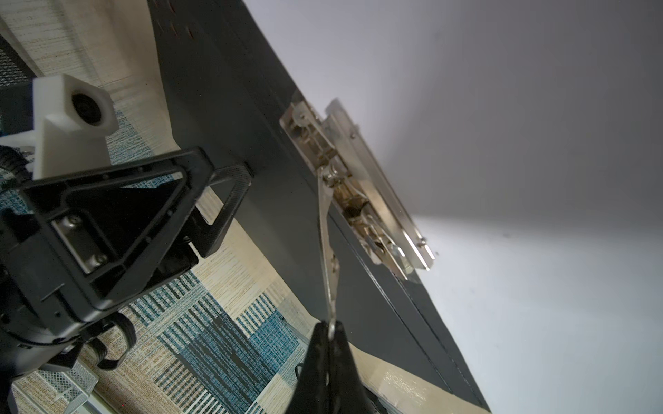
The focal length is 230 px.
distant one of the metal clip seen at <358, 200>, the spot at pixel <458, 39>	The metal clip seen at <358, 200>
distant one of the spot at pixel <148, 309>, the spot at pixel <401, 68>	The spot at pixel <148, 309>
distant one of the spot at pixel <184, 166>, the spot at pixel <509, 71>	The spot at pixel <184, 166>
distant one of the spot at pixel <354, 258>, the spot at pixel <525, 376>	The spot at pixel <354, 258>
